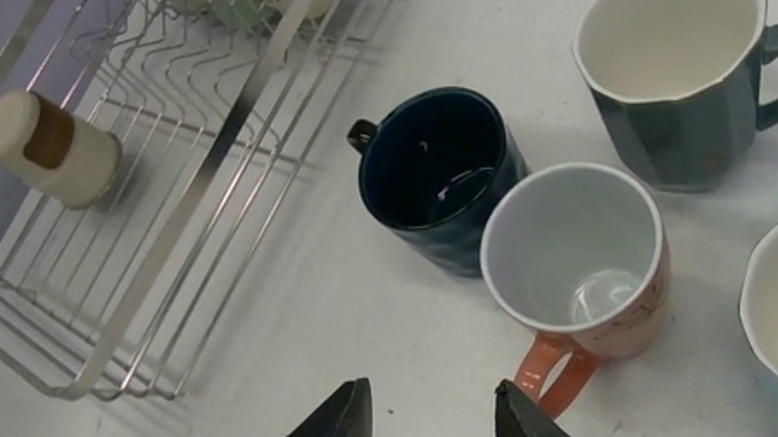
If every pixel's x is replaced by image width minus x, does the salmon-pink mug at (x=578, y=266) then sit to the right or left of the navy mug at (x=435, y=178)?
Options: left | right
Answer: left
If the box drawn around the salmon-pink mug at (x=578, y=266) is expanded until it covers the navy mug at (x=435, y=178) too, which vertical edge of the box stays where it was, the left or right one?
Options: right | left
Answer: right
